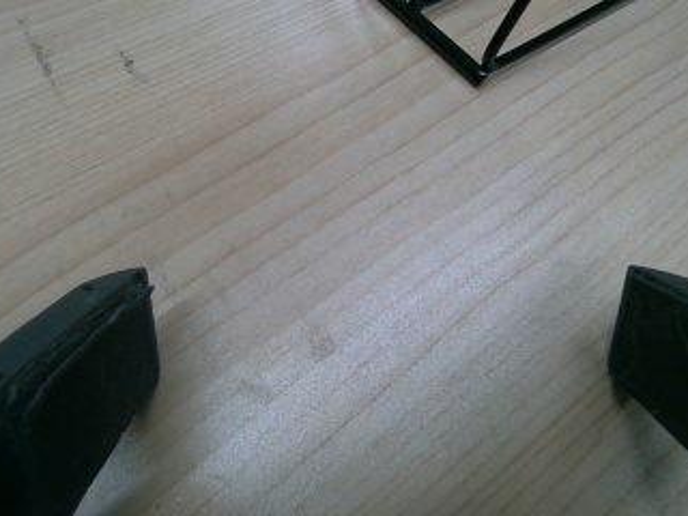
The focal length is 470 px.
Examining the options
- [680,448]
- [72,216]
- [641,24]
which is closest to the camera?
[680,448]

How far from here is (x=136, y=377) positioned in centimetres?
7.8

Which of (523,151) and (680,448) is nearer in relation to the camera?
(680,448)

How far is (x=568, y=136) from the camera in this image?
0.414 feet

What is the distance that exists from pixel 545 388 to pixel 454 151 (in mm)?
62

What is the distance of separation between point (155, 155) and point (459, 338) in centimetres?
9.0

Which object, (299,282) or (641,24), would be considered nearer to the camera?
(299,282)

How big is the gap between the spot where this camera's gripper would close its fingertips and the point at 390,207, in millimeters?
21

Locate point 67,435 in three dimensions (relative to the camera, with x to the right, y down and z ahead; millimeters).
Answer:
(-37, 24, 61)

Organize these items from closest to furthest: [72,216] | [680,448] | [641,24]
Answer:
[680,448], [72,216], [641,24]

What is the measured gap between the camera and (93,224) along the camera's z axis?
114 mm

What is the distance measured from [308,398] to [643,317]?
64 millimetres

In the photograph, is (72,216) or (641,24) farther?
(641,24)

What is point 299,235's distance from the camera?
0.113m

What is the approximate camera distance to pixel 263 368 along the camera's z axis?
0.099 metres

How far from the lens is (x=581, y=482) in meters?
0.090

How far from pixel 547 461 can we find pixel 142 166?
117mm

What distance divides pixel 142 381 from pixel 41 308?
1.72 inches

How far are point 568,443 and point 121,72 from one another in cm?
15.0

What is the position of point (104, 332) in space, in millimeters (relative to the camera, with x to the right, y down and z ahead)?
(-36, 11, 69)

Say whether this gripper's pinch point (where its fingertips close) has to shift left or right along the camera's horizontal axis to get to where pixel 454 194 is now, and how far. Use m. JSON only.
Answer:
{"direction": "right", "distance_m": 0.021}

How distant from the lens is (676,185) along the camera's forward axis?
12.0 cm

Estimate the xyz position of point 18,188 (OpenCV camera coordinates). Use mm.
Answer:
(-85, -18, 119)

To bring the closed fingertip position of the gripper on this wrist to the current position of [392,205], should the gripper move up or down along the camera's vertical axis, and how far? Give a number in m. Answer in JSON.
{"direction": "up", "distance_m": 0.021}

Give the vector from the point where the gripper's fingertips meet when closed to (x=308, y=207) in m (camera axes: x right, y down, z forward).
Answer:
(-0.016, -0.020, 0.003)

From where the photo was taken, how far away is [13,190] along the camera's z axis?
0.118m

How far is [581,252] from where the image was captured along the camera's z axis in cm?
11.1
